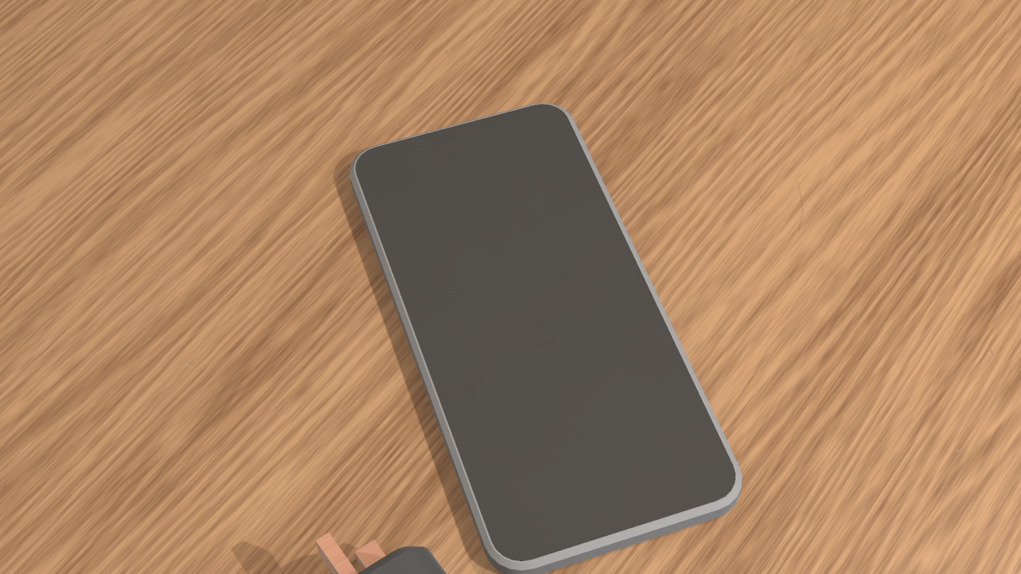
Give me the depth of the surface at (x=504, y=151). Tell me briefly.
The distance from the camera to the surface at (x=504, y=151) is 20.1 inches.

Give me the depth of the phone near (x=541, y=341). Tell me briefly.
The distance from the camera to the phone near (x=541, y=341) is 18.5 inches.

Give me the depth of the surface at (x=53, y=151). Tell me briefly.
The distance from the camera to the surface at (x=53, y=151) is 20.6 inches.

Give me the depth of the surface at (x=938, y=34). Tell me briefly.
The distance from the camera to the surface at (x=938, y=34) is 21.7 inches.

Give me the depth of the surface at (x=459, y=299). Tell me briefly.
The distance from the camera to the surface at (x=459, y=299) is 18.9 inches.

Give me the depth of the surface at (x=765, y=333). Tell me briefly.
The distance from the camera to the surface at (x=765, y=333) is 19.0 inches.

